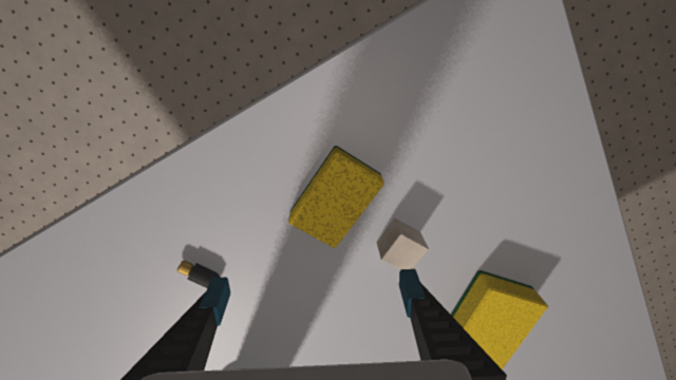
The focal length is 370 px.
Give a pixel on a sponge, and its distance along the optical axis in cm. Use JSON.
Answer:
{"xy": [335, 197], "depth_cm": 34.8}

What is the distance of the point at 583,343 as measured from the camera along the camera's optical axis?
471 mm

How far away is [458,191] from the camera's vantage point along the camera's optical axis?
0.379 meters

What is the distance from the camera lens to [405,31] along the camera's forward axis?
0.317 meters

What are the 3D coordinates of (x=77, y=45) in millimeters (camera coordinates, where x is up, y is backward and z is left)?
(387, -999, 699)

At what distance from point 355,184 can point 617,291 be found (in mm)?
353

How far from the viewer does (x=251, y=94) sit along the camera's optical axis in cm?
106.9

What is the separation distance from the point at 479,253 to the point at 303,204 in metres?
0.206

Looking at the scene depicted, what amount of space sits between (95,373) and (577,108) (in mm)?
610

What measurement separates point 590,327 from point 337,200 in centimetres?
37.1

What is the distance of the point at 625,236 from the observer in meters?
0.410

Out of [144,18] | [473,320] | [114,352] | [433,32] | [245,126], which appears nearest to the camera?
[433,32]

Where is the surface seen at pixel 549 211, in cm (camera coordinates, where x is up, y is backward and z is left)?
(-2.3, -39.3, -22.4)

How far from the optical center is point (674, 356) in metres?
1.571

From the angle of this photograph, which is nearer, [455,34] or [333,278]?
[455,34]

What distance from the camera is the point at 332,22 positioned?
1005 millimetres

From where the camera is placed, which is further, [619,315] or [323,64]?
[619,315]

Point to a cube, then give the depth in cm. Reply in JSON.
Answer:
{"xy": [401, 245], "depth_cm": 36.1}

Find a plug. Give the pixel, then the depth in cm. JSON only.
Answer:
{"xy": [196, 272], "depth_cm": 38.4}

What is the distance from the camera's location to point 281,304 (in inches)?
16.75
